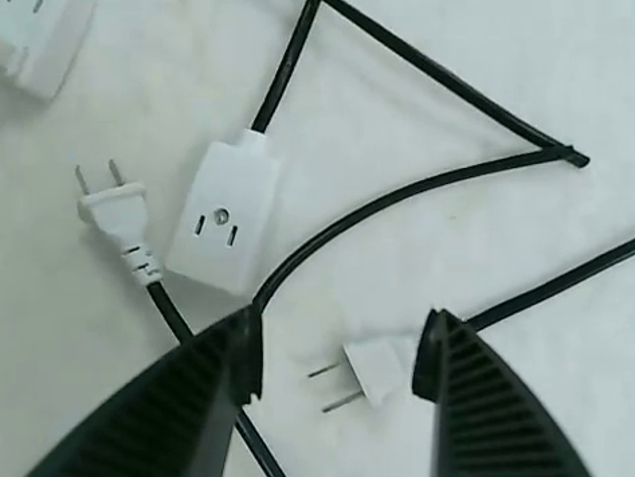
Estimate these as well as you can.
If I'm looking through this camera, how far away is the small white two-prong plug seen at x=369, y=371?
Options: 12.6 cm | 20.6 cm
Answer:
20.6 cm
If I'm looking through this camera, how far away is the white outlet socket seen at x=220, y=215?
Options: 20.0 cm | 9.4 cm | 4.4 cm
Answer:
20.0 cm
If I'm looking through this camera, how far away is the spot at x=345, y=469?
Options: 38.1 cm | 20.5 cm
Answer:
20.5 cm
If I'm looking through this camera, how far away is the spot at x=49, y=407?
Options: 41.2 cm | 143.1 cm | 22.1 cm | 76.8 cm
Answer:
22.1 cm
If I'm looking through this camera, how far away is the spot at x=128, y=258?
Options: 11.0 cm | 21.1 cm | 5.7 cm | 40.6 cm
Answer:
21.1 cm
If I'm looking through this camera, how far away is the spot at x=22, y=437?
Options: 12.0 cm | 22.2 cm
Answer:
22.2 cm
